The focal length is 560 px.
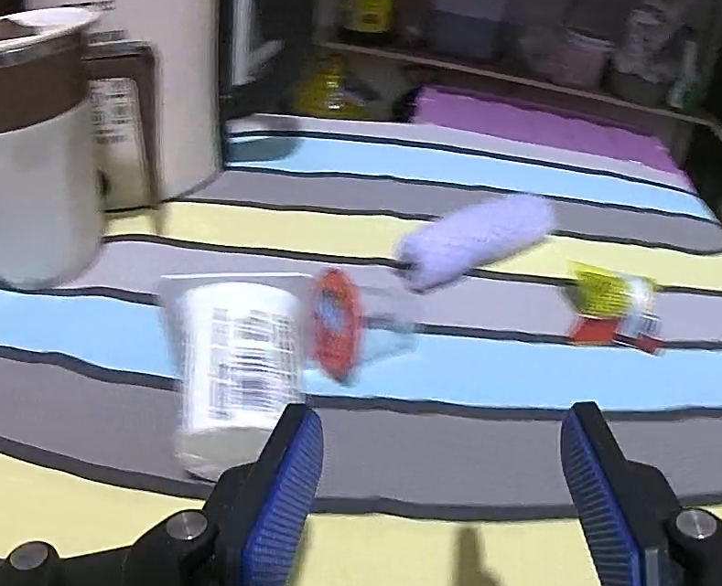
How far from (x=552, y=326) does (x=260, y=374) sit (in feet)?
0.522

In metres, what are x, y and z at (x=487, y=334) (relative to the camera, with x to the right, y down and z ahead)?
(0.060, 0.020, 0.264)

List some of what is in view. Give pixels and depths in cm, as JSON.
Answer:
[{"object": "striped table", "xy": [499, 534], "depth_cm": 18.1}, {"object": "purple foam sleeve", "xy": [475, 239], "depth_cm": 28.9}, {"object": "tipped white cup", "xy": [239, 361], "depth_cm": 17.8}, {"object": "yellow-red wrapper", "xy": [612, 305], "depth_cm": 25.4}, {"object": "white kettle", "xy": [37, 186], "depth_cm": 23.0}]

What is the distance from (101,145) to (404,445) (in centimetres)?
24.0

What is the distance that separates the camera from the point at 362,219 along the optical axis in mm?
336

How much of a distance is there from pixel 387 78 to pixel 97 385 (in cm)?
109.0

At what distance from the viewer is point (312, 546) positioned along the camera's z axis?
0.175 metres

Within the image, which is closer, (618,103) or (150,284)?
(150,284)

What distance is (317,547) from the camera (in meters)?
0.175

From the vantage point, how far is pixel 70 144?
0.765 feet

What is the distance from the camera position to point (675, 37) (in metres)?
0.959

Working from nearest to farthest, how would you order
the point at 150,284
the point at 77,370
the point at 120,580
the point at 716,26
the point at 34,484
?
the point at 120,580 → the point at 34,484 → the point at 77,370 → the point at 150,284 → the point at 716,26

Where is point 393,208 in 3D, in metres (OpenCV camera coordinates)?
(0.020, -0.052, 0.347)

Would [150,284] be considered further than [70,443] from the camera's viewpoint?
Yes

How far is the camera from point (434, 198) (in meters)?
0.363

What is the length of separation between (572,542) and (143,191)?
0.961 feet

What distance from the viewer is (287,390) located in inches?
7.00

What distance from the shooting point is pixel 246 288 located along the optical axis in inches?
7.76
